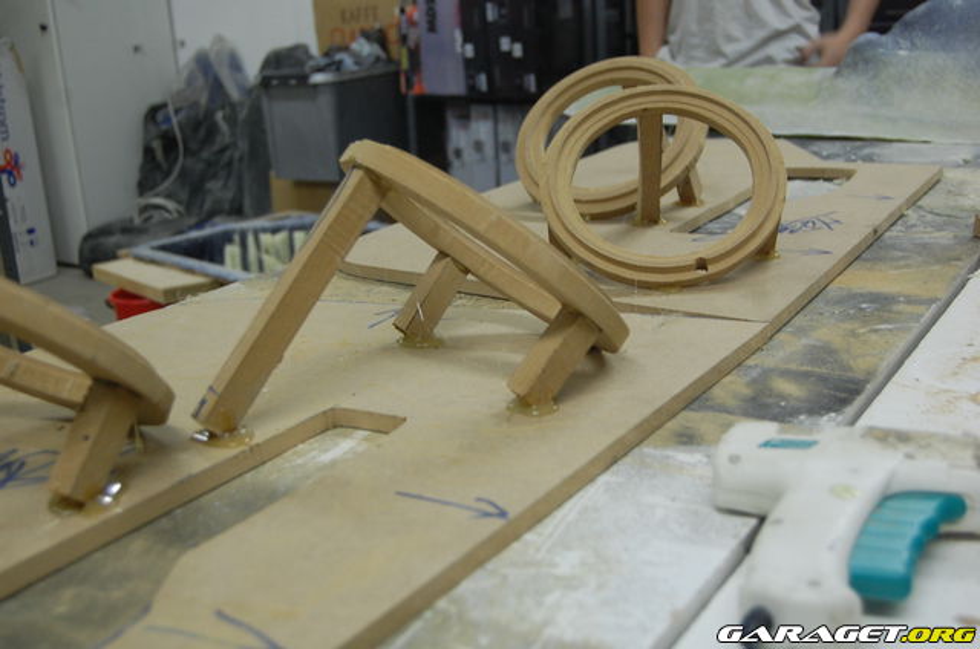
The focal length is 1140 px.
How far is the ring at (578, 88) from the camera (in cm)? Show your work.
Endpoints: (518, 137), (707, 137)
True span ≈ 18.8 cm
Span in the image = 707 - 518 = 189 px
Depth = focal length * true span / span in the image = 1140 * 18.8 / 189 = 113.4 cm
